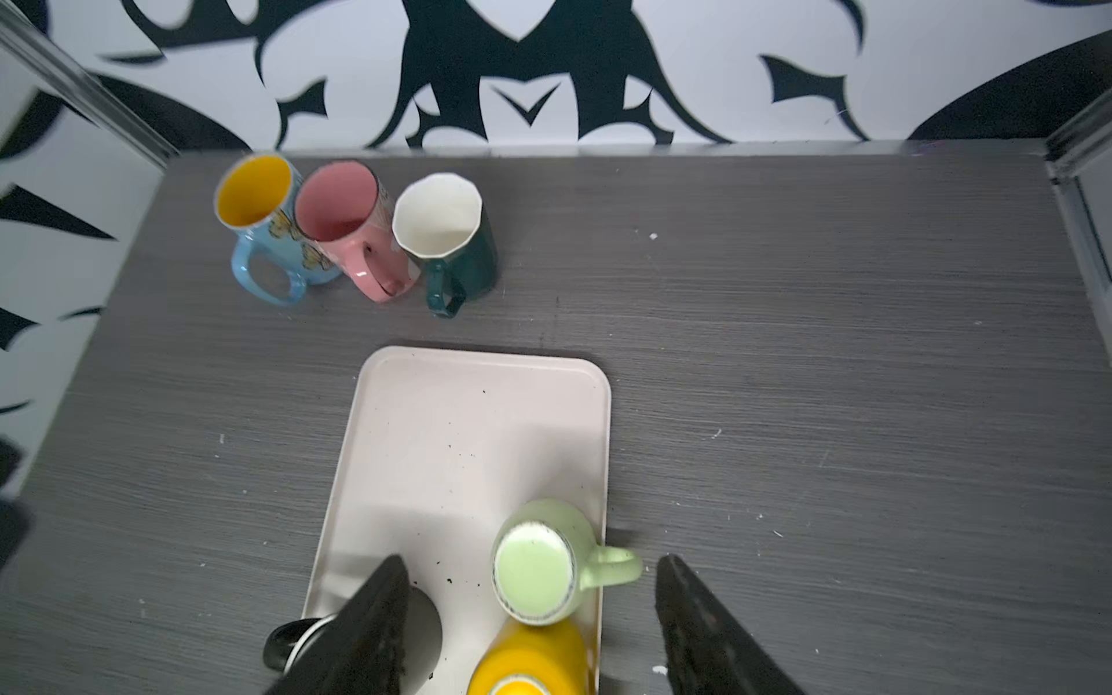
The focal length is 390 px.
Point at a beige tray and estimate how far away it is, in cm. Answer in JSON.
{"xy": [476, 432], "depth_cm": 39.8}
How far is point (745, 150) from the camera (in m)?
0.47
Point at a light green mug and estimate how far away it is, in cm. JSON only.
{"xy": [550, 560], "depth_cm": 26.0}
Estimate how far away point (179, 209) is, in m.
0.56
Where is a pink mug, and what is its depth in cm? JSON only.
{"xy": [341, 208], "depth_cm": 39.9}
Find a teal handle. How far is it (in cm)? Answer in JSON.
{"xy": [446, 295], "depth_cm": 35.3}
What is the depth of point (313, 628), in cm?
27.5
